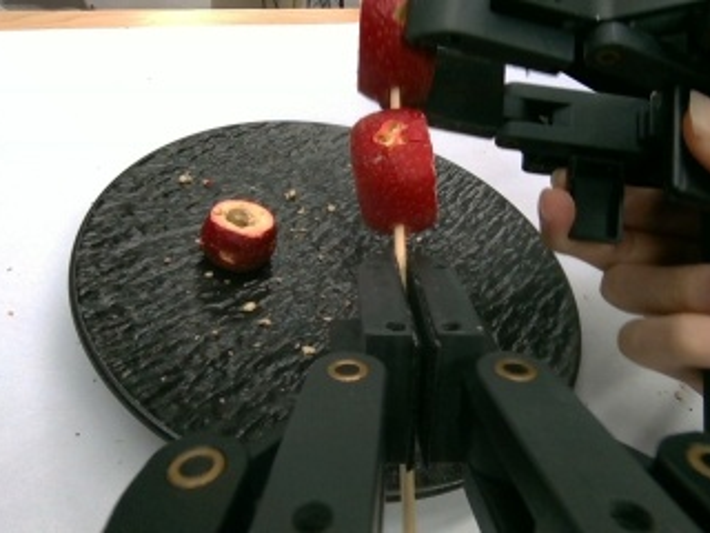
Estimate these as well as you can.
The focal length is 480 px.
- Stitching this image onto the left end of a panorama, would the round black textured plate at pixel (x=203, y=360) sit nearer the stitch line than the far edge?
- No.
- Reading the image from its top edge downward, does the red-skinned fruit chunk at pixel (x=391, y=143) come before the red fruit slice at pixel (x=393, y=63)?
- No.
